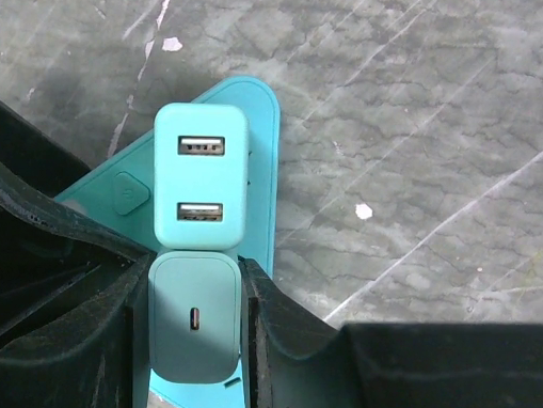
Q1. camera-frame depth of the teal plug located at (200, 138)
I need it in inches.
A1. Close to 4.4 inches.

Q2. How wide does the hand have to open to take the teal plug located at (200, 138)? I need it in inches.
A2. Looks like 1.0 inches.

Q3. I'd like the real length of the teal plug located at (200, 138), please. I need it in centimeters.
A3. Approximately 3.9 centimeters.

